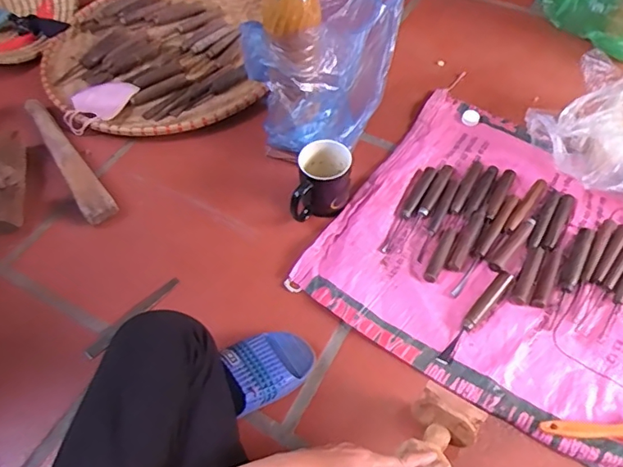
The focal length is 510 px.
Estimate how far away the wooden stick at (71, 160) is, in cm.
89.0
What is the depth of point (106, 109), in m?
0.950
